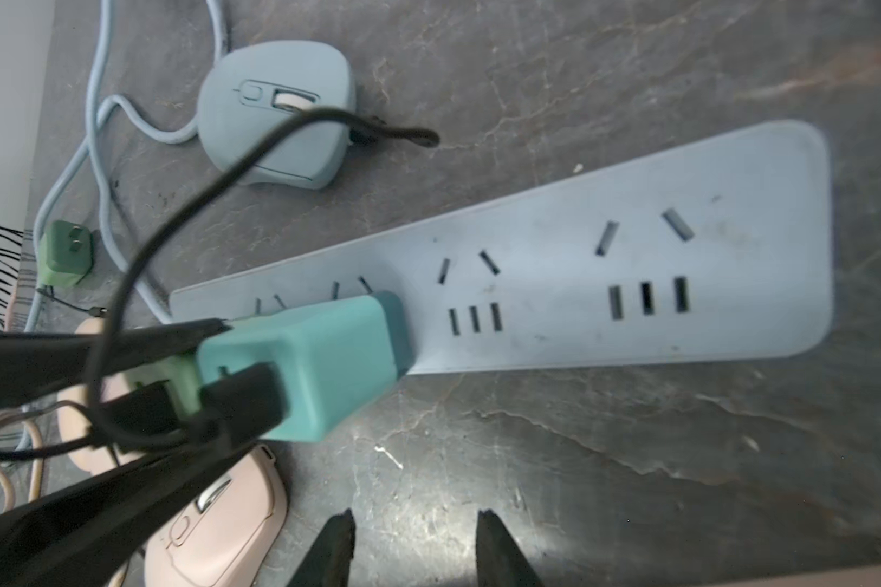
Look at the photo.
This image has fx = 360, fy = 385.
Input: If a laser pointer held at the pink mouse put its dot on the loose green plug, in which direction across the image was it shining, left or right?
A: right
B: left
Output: B
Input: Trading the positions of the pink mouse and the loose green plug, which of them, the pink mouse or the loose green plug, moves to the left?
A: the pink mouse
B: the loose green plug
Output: A
